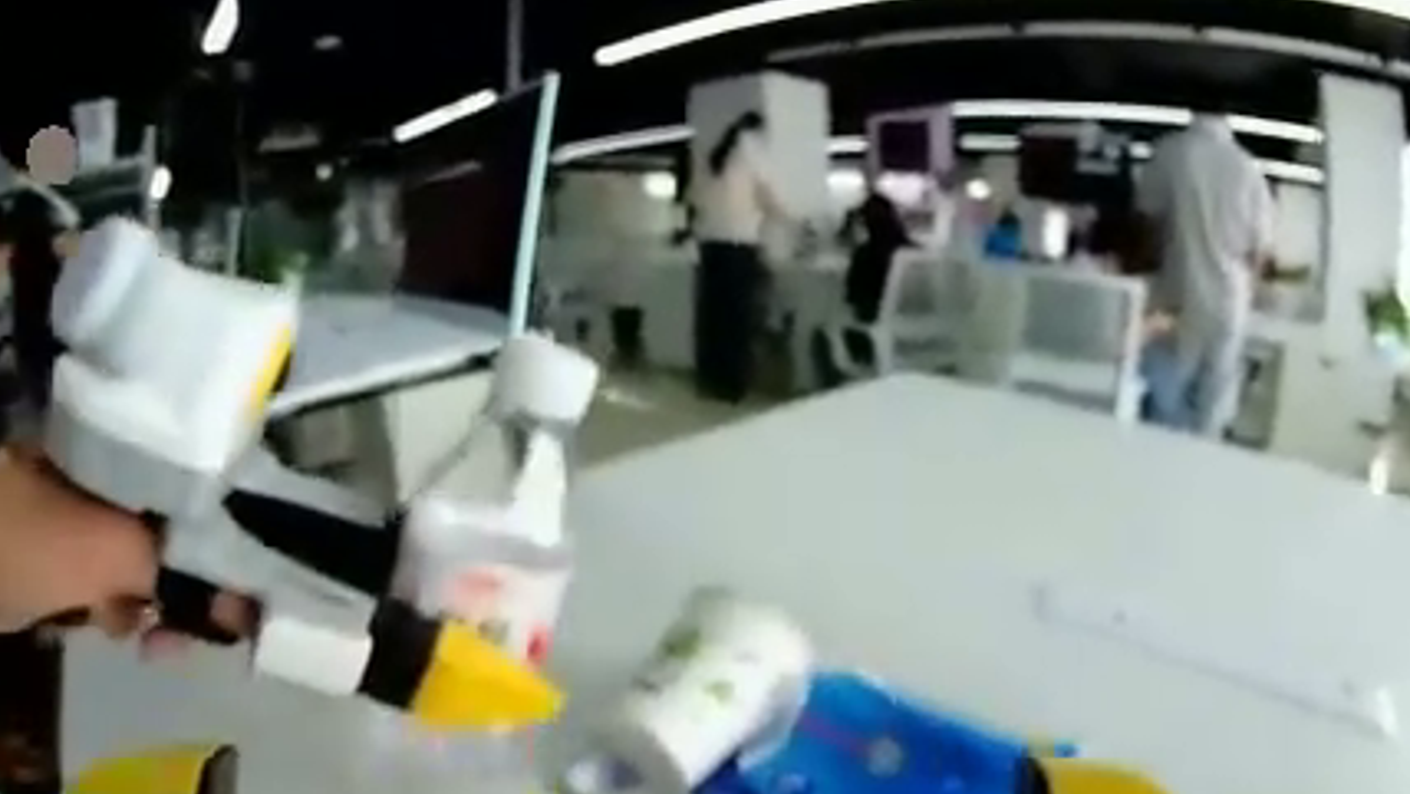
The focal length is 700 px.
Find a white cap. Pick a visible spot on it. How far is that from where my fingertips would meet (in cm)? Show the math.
Where the fingertips would meet: at (670, 736), depth ~ 12.8 cm
White cap: at (548, 383), depth ~ 21.4 cm
Forward = object depth - fingertip depth = 21.4 - 12.8 = 8.6 cm
Right of the fingertips ~ -3.1 cm
Down from the fingertips ~ -7.6 cm
Total distance = sqrt(forward**2 + right**2 + down**2) = sqrt(8.6**2 + (-3.1)**2 + (-7.6)**2) = 11.9 cm
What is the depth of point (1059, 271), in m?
1.806
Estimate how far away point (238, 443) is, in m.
0.178
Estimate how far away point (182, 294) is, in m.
0.157
